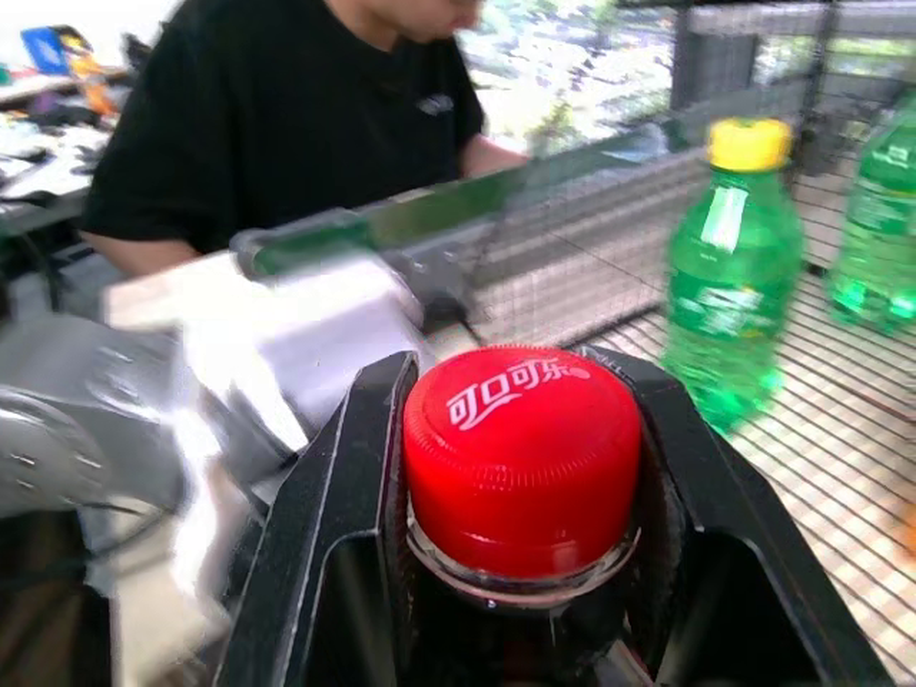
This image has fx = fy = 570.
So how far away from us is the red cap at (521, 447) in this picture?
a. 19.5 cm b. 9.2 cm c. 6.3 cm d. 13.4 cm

c

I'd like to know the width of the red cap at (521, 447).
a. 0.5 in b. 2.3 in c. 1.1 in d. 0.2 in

c

